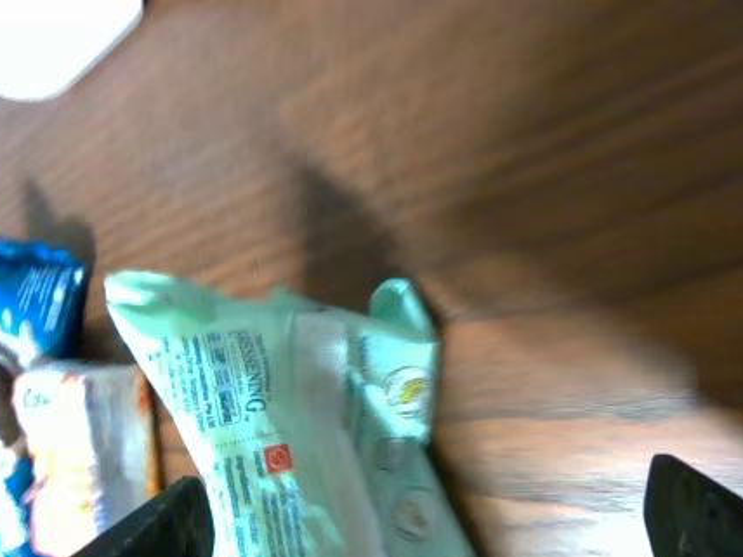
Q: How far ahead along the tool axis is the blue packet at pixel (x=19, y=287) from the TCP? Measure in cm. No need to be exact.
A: Approximately 13 cm.
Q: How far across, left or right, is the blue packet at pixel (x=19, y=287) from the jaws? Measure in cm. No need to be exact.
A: 15 cm to the left.
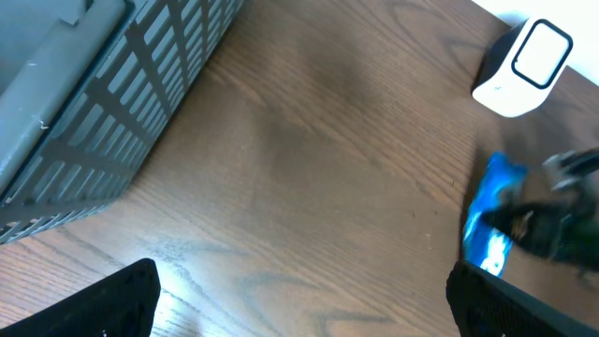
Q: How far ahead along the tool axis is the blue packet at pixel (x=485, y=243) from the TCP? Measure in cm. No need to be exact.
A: Approximately 27 cm.
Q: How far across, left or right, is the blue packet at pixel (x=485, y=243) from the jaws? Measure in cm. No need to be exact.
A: 26 cm to the right.
